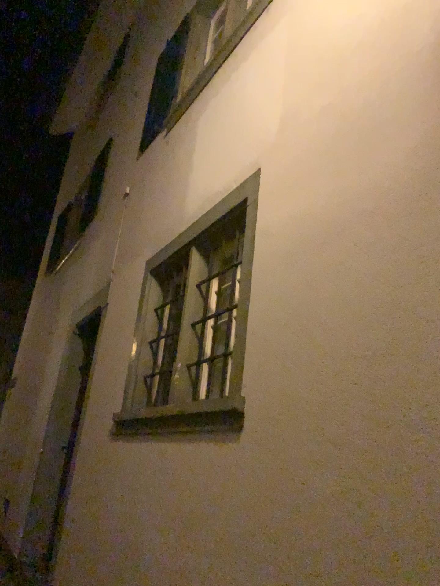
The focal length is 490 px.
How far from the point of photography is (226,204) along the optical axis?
3.13 m

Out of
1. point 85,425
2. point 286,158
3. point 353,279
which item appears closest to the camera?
point 353,279

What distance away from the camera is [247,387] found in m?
2.38

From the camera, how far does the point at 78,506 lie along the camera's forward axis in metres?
4.27

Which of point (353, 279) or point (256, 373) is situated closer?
point (353, 279)

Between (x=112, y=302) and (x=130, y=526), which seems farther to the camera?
(x=112, y=302)

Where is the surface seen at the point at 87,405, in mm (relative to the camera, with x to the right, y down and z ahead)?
(-1314, 1179, 4867)

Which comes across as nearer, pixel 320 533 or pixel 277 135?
pixel 320 533

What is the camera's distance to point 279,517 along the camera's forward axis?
1.89 meters

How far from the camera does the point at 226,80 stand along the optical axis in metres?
3.80

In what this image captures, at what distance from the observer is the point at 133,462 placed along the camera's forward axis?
335 cm

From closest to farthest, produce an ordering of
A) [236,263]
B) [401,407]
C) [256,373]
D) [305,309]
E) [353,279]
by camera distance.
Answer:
[401,407]
[353,279]
[305,309]
[256,373]
[236,263]

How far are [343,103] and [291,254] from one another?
0.73 metres

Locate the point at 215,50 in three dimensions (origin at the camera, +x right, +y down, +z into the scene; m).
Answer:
(-0.03, -1.97, 4.08)

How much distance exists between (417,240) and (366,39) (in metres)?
1.13

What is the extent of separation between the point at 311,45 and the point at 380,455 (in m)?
2.16

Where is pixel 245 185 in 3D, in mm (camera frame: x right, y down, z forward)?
(158, -614, 2957)

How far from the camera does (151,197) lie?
16.1 feet

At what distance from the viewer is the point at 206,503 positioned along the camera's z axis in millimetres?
2391

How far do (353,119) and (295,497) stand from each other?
1589 millimetres

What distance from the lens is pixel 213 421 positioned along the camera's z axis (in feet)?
8.27

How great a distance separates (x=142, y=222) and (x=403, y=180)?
138 inches

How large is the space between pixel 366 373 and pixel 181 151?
3.21 m
